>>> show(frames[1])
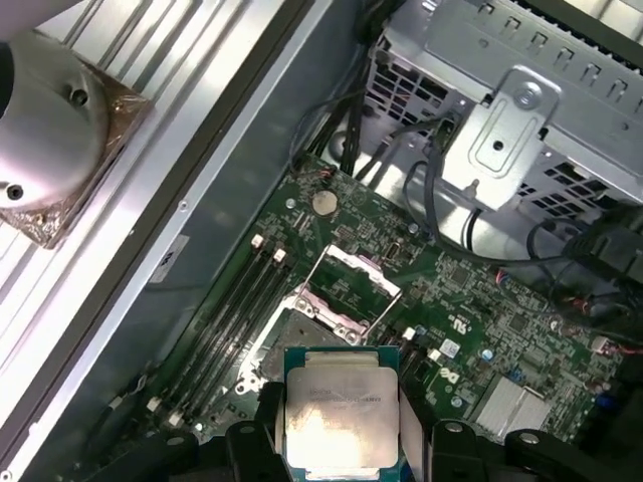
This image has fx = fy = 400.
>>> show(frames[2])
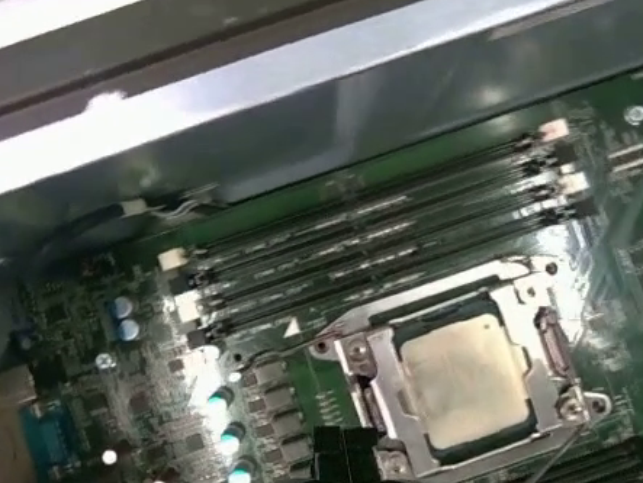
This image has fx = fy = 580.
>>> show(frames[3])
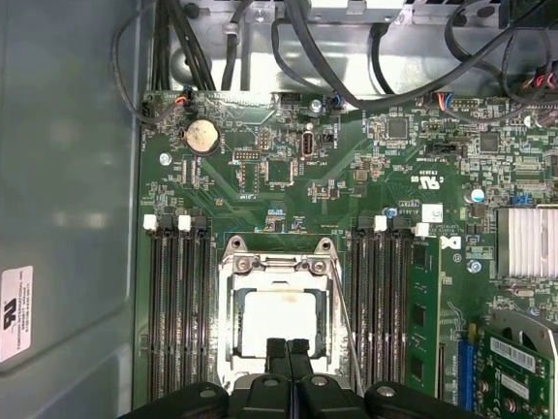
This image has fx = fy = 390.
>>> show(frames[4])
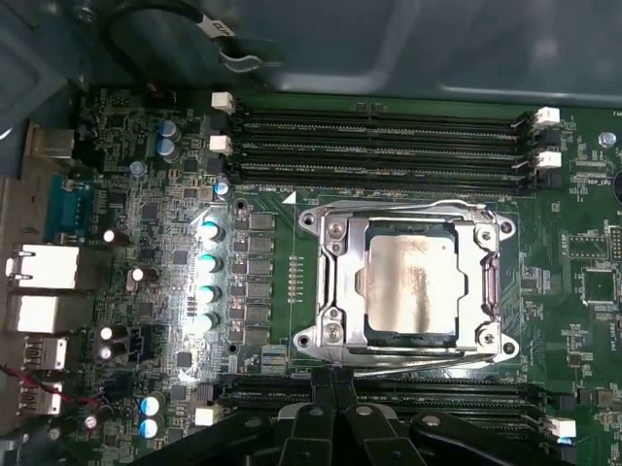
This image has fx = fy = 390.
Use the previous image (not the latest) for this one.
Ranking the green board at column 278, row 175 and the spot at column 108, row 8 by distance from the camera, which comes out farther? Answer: The green board at column 278, row 175.
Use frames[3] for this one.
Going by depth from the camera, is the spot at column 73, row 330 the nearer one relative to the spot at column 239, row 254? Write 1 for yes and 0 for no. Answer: 1
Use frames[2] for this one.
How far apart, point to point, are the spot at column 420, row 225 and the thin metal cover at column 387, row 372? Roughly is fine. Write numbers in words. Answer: Six centimetres.
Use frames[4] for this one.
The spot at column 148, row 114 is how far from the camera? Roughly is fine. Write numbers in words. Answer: Nineteen centimetres.
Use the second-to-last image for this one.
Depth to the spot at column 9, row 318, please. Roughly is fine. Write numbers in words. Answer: Thirteen centimetres.
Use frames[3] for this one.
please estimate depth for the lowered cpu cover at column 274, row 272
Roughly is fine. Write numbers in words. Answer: Twenty-three centimetres.
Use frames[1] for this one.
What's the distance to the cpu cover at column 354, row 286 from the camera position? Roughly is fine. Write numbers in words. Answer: Thirty-two centimetres.
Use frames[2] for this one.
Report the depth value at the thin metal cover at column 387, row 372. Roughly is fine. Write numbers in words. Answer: Twenty-two centimetres.
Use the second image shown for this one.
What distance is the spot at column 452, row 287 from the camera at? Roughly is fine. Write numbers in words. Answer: Twenty-two centimetres.
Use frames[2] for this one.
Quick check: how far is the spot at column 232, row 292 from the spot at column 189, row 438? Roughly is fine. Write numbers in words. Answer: Six centimetres.
